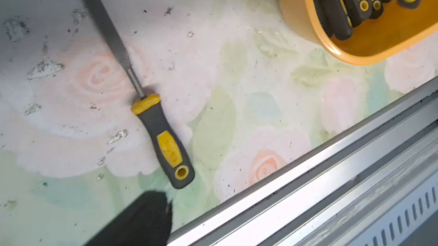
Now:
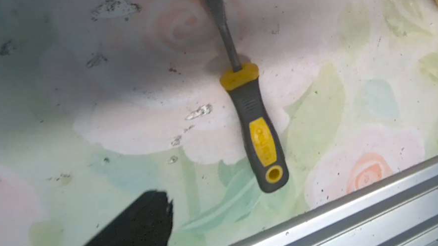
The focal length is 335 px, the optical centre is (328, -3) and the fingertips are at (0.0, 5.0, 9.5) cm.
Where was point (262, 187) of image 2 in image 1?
[174, 185]
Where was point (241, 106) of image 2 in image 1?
[149, 125]
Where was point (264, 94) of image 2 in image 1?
[168, 115]
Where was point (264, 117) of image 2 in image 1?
[169, 130]
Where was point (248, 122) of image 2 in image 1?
[156, 136]
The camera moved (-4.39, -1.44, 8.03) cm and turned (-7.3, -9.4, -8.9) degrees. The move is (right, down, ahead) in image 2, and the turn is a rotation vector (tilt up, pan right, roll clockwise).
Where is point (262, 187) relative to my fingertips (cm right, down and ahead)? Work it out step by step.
In image 1: (174, 185)
Lens distortion: small
Without the rotation = (174, 185) rotated by (7.3, 9.4, 8.9) degrees = (222, 104)
Shift in y = 104 - 187 = -83 px
Pixels from centre = 104 - (-3) = 107 px
Depth = (focal length × move down - pixels from centre × move ahead) / shift = (335 × (-1.44) - 107 × 8.03) / (-83) = (-482.4 - 859.21) / (-83) = -1341.61 / (-83) = 16.2 cm
Right of the camera ≈ -3.2 cm
Down from the camera ≈ 8.6 cm
Offset = (right, down, depth) - fingertips = (-3.2, 8.6, 16.2) - (0.0, 5.0, 9.5) = (-3.2, 3.6, 6.7) cm
Would closing now pinch that exact spot? no
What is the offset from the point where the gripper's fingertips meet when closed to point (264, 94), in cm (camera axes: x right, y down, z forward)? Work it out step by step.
In image 1: (168, 115)
Lens distortion: small, but non-square pixels can throw off triangulation
Depth by eye ≈ 15.9 cm
Right of the camera ≈ -3.0 cm
Down from the camera ≈ 4.3 cm
Offset = (right, down, depth) - fingertips = (-3.0, 4.3, 15.9) - (0.0, 5.0, 9.5) = (-3.0, -0.7, 6.4) cm
Would closing now pinch that exact spot? no
